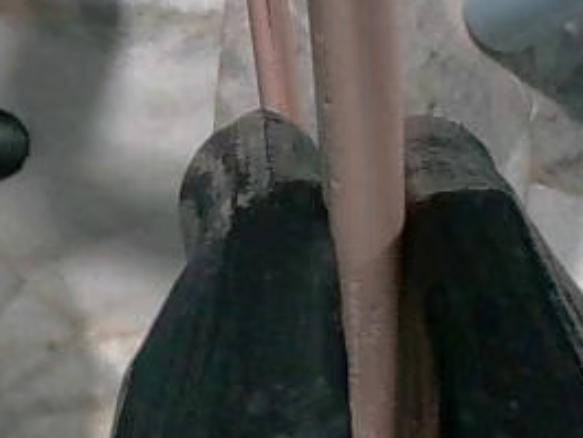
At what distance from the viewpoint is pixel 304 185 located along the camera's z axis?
7.4 cm

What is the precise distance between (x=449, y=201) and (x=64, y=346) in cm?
75.3

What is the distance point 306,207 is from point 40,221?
0.73 meters

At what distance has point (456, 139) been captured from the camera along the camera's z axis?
8.1 centimetres

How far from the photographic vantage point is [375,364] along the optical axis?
7.3 centimetres

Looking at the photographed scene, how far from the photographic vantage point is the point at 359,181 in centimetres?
7.0

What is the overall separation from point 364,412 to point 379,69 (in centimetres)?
2.8

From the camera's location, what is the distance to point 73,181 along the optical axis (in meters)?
0.77

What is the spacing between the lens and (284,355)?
2.46 inches

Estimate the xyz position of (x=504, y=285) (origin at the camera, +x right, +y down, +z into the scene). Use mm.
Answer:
(15, 5, 66)

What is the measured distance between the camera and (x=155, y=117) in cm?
78.5

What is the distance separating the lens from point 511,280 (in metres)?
0.07

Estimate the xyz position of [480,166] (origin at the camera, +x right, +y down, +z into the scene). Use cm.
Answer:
(1.6, -0.5, 7.7)

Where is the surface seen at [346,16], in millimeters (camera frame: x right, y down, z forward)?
(4, -15, 64)

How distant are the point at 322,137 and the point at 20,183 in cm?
73.2

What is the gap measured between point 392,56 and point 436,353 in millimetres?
22

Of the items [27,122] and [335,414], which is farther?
[27,122]

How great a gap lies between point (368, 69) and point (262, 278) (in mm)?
17

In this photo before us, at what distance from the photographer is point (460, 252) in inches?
2.67

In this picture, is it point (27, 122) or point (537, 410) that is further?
point (27, 122)
